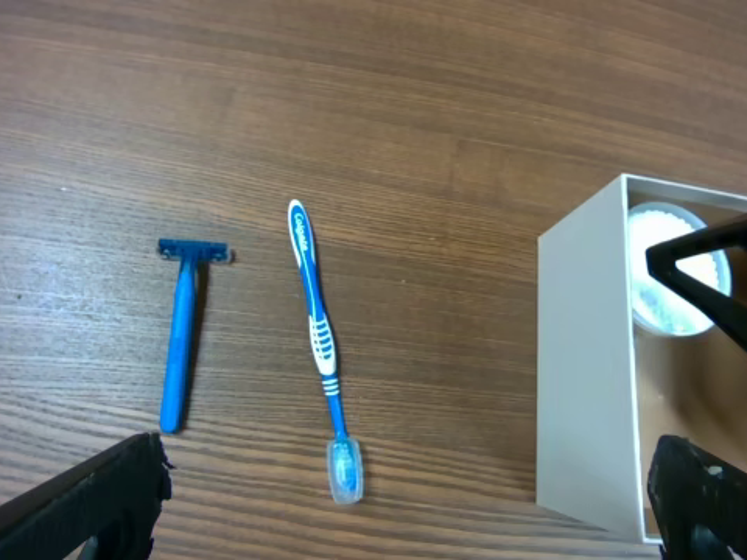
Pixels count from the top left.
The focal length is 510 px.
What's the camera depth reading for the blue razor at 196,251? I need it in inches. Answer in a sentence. The estimated depth of the blue razor at 196,251 from the camera is 12.0in.
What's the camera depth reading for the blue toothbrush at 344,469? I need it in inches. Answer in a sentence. The estimated depth of the blue toothbrush at 344,469 from the camera is 11.1in.
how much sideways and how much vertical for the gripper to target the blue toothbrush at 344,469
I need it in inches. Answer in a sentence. To aim the arm at the blue toothbrush at 344,469, jog it 1.4in to the left and 5.7in down.
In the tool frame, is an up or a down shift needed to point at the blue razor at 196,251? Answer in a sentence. In the tool frame, pointing straight at the blue razor at 196,251 requires the gripper to move down.
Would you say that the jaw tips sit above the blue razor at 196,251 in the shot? No.
